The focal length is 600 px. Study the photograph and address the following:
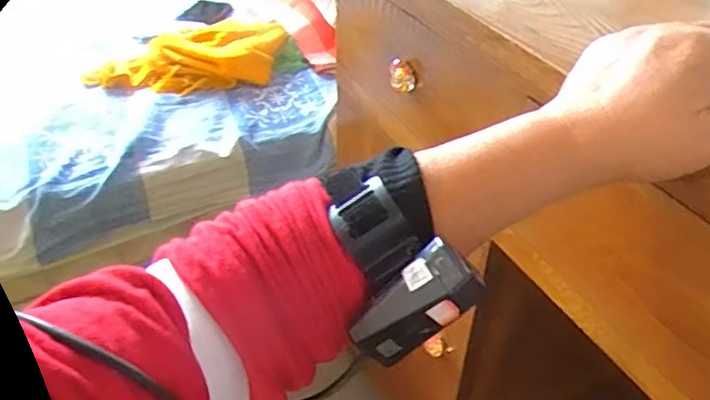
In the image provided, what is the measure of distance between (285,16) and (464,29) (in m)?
0.771

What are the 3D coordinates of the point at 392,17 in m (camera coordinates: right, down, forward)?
(0.039, -0.189, 0.619)

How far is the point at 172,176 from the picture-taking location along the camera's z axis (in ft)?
2.658

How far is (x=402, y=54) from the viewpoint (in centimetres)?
64.6

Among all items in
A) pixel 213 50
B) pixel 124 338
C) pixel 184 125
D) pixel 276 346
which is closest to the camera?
pixel 124 338

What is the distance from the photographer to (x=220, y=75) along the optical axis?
931 millimetres

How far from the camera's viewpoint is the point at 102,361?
0.252 metres

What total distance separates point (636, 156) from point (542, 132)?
0.050 m

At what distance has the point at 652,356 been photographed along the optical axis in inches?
16.19

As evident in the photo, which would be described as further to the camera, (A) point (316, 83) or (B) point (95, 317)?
(A) point (316, 83)

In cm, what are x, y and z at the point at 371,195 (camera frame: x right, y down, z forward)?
(0.9, -0.2, 31.5)

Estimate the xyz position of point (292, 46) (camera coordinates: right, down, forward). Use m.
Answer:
(-0.107, -0.264, 1.031)

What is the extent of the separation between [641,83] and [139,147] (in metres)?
0.698

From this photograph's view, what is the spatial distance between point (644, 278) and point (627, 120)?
14.5cm

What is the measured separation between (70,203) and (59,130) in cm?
15.4

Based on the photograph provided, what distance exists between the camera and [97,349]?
25.2 centimetres

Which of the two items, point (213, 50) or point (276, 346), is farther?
point (213, 50)

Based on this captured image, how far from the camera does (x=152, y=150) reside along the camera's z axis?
0.837 metres

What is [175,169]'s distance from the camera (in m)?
0.815

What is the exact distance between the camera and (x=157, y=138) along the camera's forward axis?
85.1 cm

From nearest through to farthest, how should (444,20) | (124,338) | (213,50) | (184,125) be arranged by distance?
(124,338) < (444,20) < (184,125) < (213,50)

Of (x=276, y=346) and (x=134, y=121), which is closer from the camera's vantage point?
(x=276, y=346)

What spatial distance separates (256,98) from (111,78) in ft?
0.824
